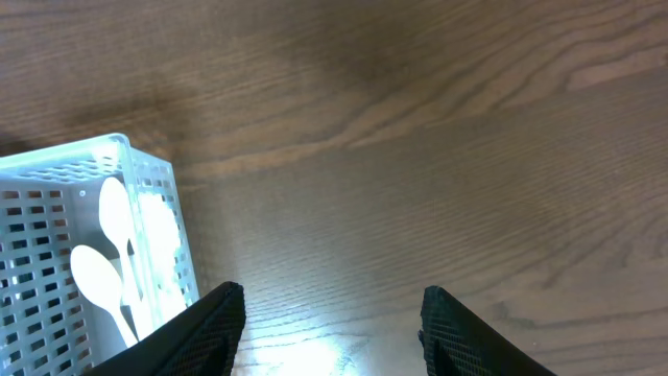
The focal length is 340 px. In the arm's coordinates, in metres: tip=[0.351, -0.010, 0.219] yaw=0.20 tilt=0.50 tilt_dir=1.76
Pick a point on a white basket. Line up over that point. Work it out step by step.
White basket: at (61, 337)
Where the gripper would land: (330, 239)
Error right in the image ~ -0.230 m
Error up in the image ~ -0.082 m
Image right, in the arm's axes = (cos(yaw), sin(yaw)) = (cos(0.20), sin(0.20)) = (0.980, 0.199)
Image up, in the arm's axes = (-sin(yaw), cos(yaw)) = (-0.199, 0.980)
Move = error right * image right + error up * image up = -0.230 * (0.980, 0.199) + (-0.082) * (-0.199, 0.980) = (-0.209, -0.126) m
New position = tip + move = (0.351, -0.010) + (-0.209, -0.126) = (0.142, -0.136) m
Distance to move = sqrt((-0.209)**2 + (-0.126)**2) = 0.244 m
Lined up before moving (within 0.02 m)? 0.244 >= 0.02, so no
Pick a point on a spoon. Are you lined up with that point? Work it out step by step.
Spoon: at (94, 272)
Where the gripper would land: (330, 239)
Error right in the image ~ -0.214 m
Error up in the image ~ -0.029 m
Image right, in the arm's axes = (cos(yaw), sin(yaw)) = (cos(0.20), sin(0.20)) = (0.980, 0.199)
Image up, in the arm's axes = (-sin(yaw), cos(yaw)) = (-0.199, 0.980)
Move = error right * image right + error up * image up = -0.214 * (0.980, 0.199) + (-0.029) * (-0.199, 0.980) = (-0.204, -0.071) m
New position = tip + move = (0.351, -0.010) + (-0.204, -0.071) = (0.147, -0.081) m
Distance to move = sqrt((-0.204)**2 + (-0.071)**2) = 0.216 m
Lined up (within 0.02 m)? 0.216 >= 0.02, so no
